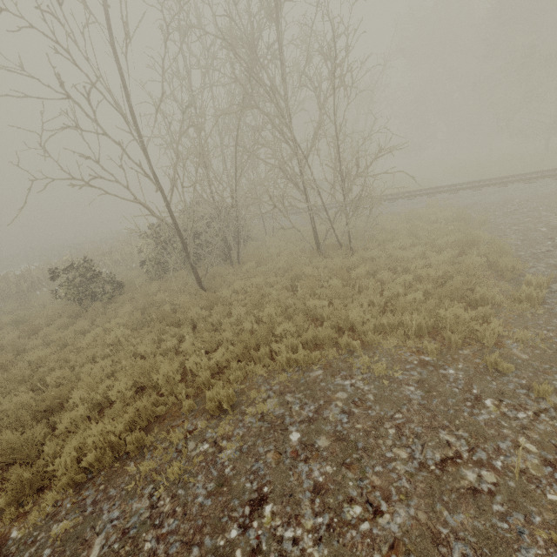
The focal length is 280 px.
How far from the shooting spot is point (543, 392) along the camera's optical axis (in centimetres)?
407

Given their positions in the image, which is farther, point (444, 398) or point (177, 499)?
point (444, 398)

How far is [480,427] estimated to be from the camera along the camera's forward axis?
390cm

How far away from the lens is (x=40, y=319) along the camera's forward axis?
11023 mm

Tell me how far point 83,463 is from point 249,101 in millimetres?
10883

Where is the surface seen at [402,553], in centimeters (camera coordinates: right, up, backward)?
(129, -286, -289)

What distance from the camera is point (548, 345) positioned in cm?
497

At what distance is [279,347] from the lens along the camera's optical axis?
264 inches

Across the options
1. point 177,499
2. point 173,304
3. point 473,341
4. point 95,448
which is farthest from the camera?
point 173,304

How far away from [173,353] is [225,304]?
2.69 meters

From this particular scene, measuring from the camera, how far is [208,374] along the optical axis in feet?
19.6

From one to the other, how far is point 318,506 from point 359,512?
0.48 m

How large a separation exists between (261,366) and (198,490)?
96.3 inches

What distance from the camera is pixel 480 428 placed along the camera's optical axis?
3.89 m

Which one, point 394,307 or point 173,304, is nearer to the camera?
point 394,307

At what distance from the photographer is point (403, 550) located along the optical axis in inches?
115

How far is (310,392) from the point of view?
5.18 meters

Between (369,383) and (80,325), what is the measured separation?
9654mm

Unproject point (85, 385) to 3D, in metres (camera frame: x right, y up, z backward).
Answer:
(-4.26, -2.36, -6.16)

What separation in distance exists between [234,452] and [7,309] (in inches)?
644

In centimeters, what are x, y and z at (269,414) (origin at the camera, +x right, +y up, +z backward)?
(-16, -240, -491)

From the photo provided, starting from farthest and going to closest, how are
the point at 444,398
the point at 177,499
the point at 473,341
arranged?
1. the point at 473,341
2. the point at 444,398
3. the point at 177,499

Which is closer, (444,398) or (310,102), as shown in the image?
(444,398)
